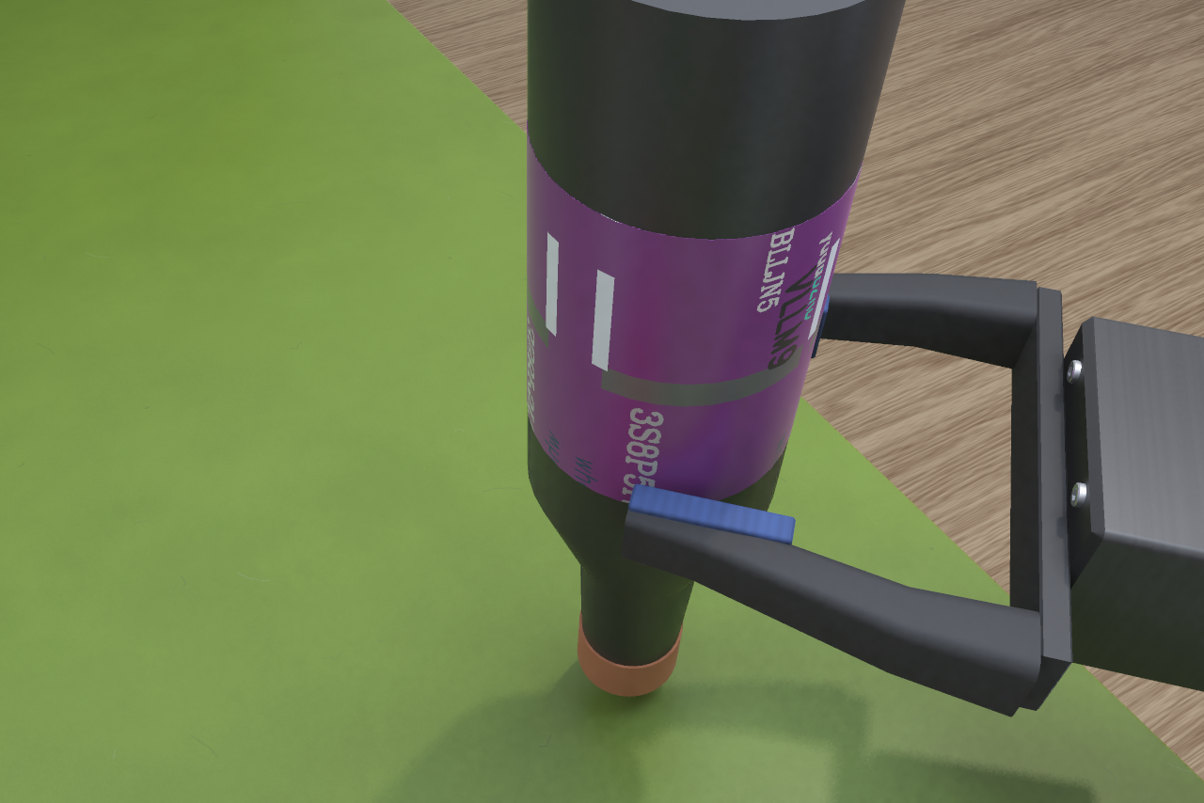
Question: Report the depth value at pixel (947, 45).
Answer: Somewhere near 200.6 centimeters.

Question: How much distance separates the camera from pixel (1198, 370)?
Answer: Close to 25.3 centimeters.

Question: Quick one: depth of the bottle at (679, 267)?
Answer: I'd say 19.9 centimeters.

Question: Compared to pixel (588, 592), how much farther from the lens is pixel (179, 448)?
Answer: By about 12.4 centimeters.

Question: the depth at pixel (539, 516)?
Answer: Its depth is about 41.7 centimeters.

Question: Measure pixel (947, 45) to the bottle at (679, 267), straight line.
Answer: The distance is about 197.8 centimeters.

